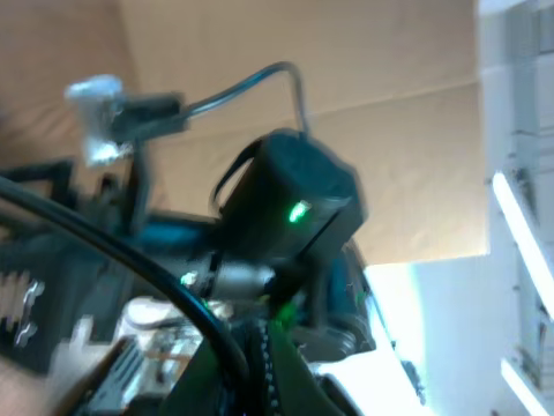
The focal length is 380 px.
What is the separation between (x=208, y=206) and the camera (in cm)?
99.1

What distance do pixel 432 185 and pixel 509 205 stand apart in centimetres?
281.4

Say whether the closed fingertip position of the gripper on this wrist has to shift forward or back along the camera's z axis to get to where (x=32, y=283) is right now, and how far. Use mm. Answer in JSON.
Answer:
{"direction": "forward", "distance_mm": 56}

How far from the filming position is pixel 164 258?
21.8cm

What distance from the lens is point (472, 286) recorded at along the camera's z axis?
11.984 feet

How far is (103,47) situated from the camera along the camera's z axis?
76.4 cm

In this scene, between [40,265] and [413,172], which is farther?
[413,172]

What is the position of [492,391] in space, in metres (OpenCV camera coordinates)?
(2.170, 1.854, 3.942)

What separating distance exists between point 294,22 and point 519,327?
3.909 meters

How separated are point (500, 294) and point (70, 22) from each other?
4.022 metres

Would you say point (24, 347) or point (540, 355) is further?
point (540, 355)

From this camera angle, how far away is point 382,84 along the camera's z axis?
861mm

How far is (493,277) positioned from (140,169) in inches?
158.87

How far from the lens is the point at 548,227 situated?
3.095 metres

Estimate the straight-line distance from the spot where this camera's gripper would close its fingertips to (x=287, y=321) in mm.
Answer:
162

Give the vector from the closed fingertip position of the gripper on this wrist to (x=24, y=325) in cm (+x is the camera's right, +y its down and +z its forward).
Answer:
(-10.1, 1.7, 5.8)

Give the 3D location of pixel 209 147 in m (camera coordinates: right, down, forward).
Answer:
(-0.173, -0.154, 0.946)

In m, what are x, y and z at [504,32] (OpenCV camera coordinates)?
(1.813, -1.398, 3.124)

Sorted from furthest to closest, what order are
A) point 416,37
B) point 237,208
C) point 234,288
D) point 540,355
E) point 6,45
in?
point 540,355
point 416,37
point 6,45
point 234,288
point 237,208

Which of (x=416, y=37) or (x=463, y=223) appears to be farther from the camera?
(x=463, y=223)

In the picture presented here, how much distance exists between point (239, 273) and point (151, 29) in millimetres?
833

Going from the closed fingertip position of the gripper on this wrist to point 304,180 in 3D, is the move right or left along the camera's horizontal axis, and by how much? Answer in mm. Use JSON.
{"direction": "right", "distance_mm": 23}

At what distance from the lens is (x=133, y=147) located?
0.620 feet

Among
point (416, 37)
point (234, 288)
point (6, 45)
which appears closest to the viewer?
point (234, 288)

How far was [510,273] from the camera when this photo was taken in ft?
11.706

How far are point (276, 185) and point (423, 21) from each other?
2.577 feet

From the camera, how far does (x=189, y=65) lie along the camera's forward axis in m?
0.890
